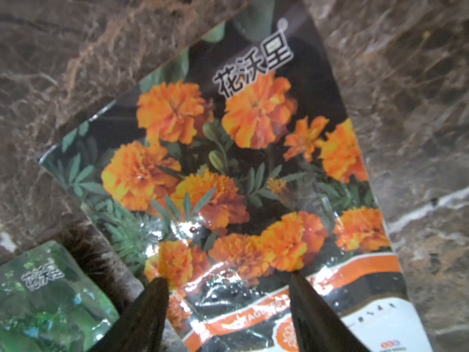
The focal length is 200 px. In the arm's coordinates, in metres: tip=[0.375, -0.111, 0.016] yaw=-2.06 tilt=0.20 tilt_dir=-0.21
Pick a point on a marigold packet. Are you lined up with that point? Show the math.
Marigold packet: pixel (251, 182)
Going straight down, the gripper lands at: (228, 287)
Error right in the image ≈ 0.009 m
Error up in the image ≈ 0.050 m
Image right, in the arm's axes = (cos(yaw), sin(yaw)) = (cos(-2.06), sin(-2.06)) = (-0.470, -0.883)
Image up, in the arm's axes = (-sin(yaw), cos(yaw)) = (0.883, -0.470)
Move = error right × image right + error up × image up = 0.009 × (-0.470, -0.883) + 0.050 × (0.883, -0.470) = (0.040, -0.031) m
Target = tip + move = (0.375, -0.111) + (0.040, -0.031) = (0.415, -0.142) m
Distance to move = √(0.040² + (-0.031)²) = 0.051 m
Lined up (within 0.02 m)? 0.051 ≥ 0.02, so no
